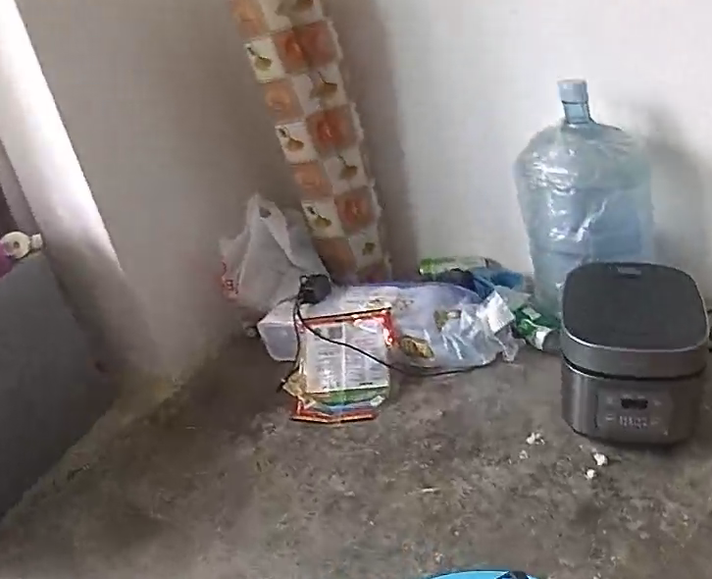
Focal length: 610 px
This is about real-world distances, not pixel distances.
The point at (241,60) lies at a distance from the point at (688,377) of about 125 cm.
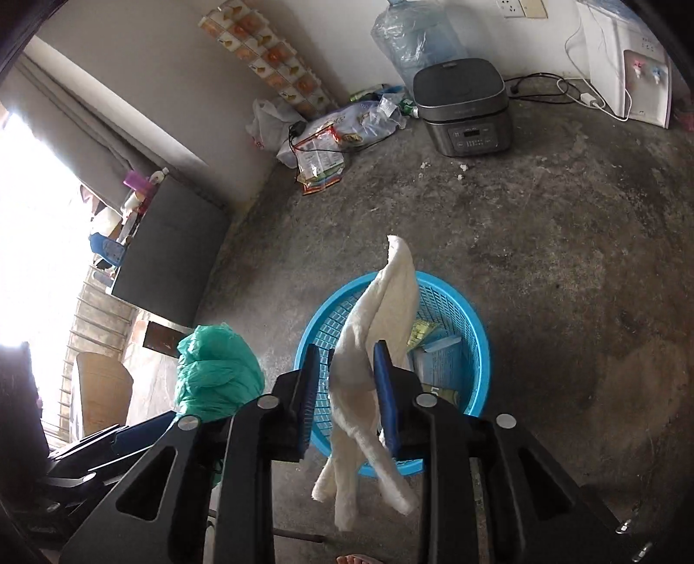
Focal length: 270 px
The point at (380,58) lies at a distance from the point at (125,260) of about 131 cm.
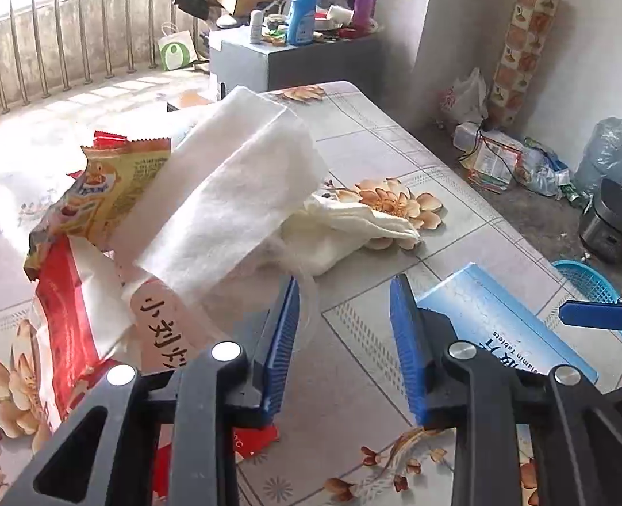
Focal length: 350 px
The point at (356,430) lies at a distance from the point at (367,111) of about 42 cm.
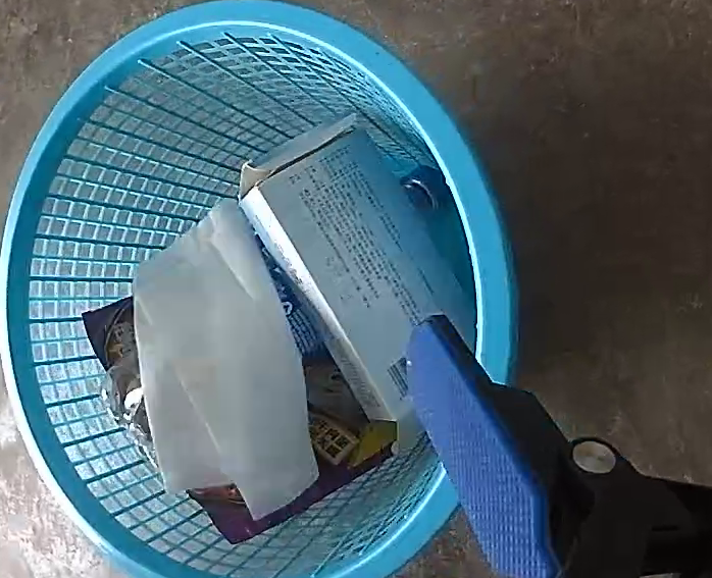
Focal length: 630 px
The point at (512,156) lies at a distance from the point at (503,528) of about 33 cm.
